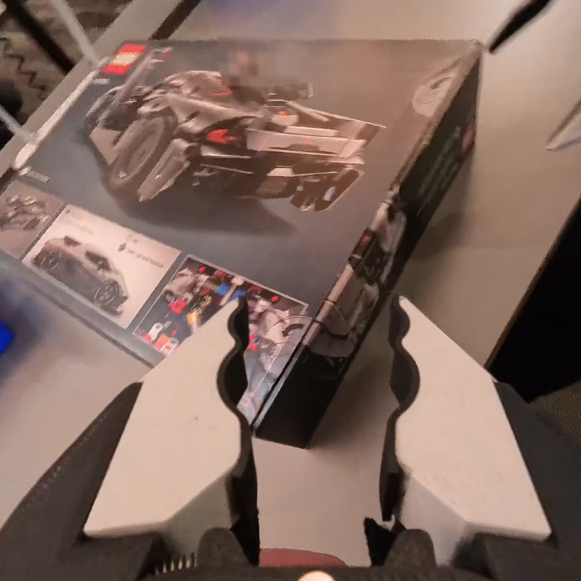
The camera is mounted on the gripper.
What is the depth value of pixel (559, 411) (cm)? ~73.0 centimeters
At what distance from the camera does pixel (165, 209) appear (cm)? ~28.6 centimeters
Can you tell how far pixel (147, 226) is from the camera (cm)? ~28.5 centimeters
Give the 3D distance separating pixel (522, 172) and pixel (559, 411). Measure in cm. ~71.6 centimeters
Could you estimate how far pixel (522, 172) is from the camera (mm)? ~259 millimeters
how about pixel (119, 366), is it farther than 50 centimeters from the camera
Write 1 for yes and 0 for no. 0
